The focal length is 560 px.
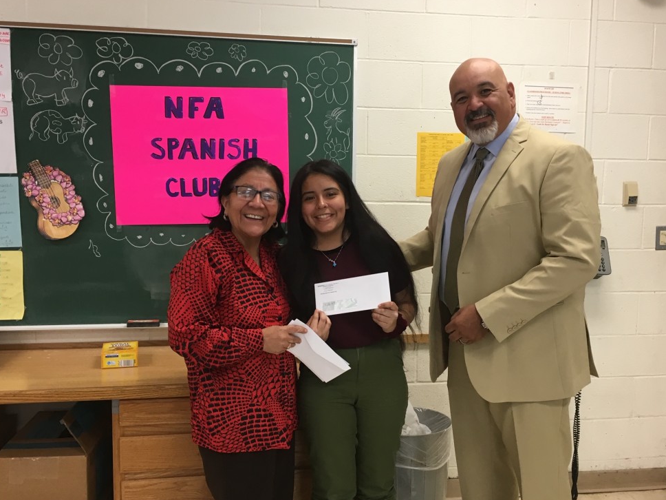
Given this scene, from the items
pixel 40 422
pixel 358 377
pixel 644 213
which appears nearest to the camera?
pixel 358 377

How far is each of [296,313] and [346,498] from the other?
2.09ft

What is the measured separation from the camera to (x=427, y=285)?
8.53 feet

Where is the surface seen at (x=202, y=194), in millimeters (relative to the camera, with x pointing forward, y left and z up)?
(2420, 560, 237)

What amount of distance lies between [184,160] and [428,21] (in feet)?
4.04

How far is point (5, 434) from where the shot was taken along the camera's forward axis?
2.25m

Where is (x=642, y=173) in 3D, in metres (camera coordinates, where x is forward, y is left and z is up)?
(2.68, -1.49, 0.37)

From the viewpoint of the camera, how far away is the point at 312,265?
177 centimetres

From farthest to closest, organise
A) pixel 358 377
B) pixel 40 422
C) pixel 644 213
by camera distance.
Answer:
pixel 644 213
pixel 40 422
pixel 358 377

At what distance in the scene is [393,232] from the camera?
2.56 metres

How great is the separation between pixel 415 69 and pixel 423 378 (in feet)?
4.66

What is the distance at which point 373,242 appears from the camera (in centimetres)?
180

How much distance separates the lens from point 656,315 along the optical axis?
274 centimetres

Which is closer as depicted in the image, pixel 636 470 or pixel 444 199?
pixel 444 199

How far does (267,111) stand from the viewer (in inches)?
95.9

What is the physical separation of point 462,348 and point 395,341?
0.76 feet

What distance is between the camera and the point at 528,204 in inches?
67.1

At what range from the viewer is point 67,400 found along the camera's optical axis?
1.90 m

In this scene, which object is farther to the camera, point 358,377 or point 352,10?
point 352,10

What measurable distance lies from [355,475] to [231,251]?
0.85m

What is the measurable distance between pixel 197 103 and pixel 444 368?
58.3 inches

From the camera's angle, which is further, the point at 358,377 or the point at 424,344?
the point at 424,344

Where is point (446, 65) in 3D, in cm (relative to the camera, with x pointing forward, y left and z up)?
(253, -51, 83)
